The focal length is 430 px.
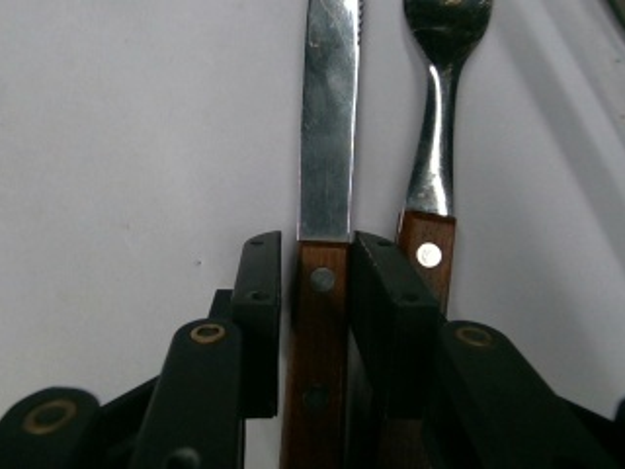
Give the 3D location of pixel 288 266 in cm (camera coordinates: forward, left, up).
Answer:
(9.1, 0.5, -0.7)

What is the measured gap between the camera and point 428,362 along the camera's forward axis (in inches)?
2.65

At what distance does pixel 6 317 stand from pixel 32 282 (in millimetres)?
11

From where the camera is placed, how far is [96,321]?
4.01 inches

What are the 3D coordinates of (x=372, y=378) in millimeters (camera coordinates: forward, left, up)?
(75, -10, -25)

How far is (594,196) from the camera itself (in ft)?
0.380

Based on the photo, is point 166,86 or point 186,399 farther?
point 166,86

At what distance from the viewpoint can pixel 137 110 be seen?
108 mm

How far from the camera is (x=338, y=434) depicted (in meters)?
0.084

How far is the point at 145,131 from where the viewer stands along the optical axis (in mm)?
108

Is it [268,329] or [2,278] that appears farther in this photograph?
[2,278]

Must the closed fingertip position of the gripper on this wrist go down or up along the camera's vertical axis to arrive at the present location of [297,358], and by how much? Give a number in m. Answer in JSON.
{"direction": "down", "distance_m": 0.018}

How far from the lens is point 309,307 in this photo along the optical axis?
85mm

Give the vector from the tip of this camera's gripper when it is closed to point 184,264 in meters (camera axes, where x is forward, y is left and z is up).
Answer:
(-0.008, 0.031, -0.001)

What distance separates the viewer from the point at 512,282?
11.2 cm

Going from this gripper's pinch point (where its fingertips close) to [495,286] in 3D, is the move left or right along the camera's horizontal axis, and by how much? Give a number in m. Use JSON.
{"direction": "right", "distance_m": 0.047}

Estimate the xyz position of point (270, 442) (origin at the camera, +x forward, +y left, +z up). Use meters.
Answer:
(0.090, 0.009, -0.045)

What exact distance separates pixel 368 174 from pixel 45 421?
87 millimetres

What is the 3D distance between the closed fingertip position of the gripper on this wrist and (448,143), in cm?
4.7

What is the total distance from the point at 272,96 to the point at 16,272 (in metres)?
0.080

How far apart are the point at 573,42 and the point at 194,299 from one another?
0.397 feet

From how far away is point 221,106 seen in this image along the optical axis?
0.110 metres

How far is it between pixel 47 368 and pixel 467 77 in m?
0.132

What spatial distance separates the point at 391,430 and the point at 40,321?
3.43 inches

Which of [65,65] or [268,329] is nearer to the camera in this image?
[268,329]
